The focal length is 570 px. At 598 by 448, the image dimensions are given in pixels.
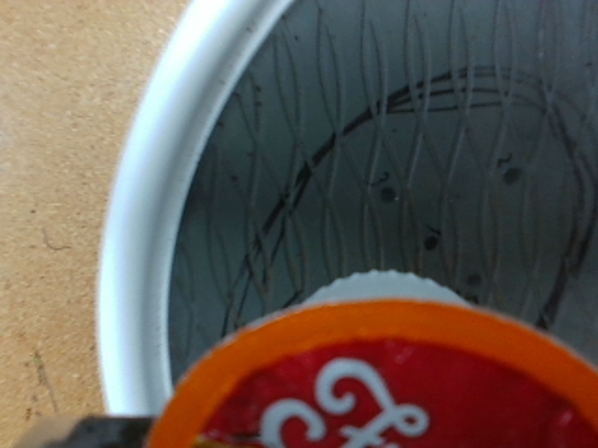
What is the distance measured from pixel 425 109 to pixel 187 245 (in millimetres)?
69

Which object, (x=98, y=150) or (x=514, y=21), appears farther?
(x=98, y=150)

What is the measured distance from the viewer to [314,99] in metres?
0.14

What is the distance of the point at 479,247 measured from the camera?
5.78 inches

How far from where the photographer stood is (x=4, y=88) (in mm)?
317

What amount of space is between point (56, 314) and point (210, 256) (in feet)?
0.81

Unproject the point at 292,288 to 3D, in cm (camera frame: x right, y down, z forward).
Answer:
(-0.4, 1.7, 15.2)

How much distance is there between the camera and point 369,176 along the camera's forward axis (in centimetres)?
14.2

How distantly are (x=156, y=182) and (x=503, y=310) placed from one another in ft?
0.31

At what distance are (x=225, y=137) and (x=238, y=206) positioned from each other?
0.059 ft

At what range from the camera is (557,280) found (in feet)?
0.49

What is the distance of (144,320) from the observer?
0.15m

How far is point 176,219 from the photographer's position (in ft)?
0.48

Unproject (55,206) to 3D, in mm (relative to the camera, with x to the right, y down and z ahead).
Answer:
(-148, -10, 335)

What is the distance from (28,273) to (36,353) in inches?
2.15

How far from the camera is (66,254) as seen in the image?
34.4cm

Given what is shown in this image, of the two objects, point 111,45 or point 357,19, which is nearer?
point 357,19

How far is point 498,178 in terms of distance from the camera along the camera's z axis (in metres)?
0.14

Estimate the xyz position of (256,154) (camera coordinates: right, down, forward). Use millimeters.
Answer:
(-13, -17, 142)

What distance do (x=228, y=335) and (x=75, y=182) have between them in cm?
21.3

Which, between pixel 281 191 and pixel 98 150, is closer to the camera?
pixel 281 191
